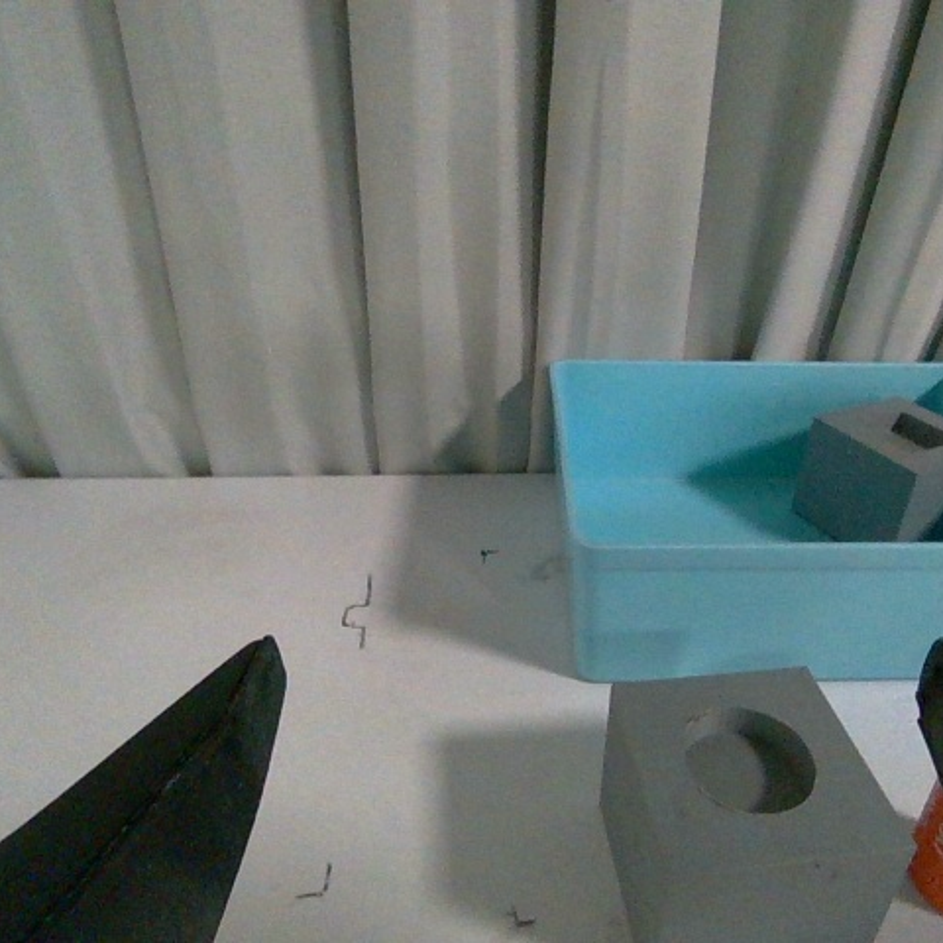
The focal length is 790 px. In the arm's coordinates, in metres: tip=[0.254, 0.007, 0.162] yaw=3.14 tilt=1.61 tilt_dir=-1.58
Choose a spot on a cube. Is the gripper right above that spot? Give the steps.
Cube: at (753, 830)
Going straight down, the gripper lands: below the picture
Offset right in the picture ≈ 0.083 m
Offset up in the picture ≈ 0.107 m
Picture right, in the arm's axes = (cos(yaw), sin(yaw)) = (cos(3.14), sin(3.14)) = (-1.000, 0.002)
Picture up, in the arm's axes = (-sin(yaw), cos(yaw)) = (-0.002, -1.000)
Move = offset right · picture right + offset up · picture up = 0.083 · (-1.000, 0.002) + 0.107 · (-0.002, -1.000) = (-0.083, -0.107) m
New position = tip + move = (0.254, 0.007) + (-0.083, -0.107) = (0.171, -0.100) m
Distance to move = √((-0.083)² + (-0.107)²) = 0.135 m
Lined up (within 0.02 m)? 0.135 ≥ 0.02, so no
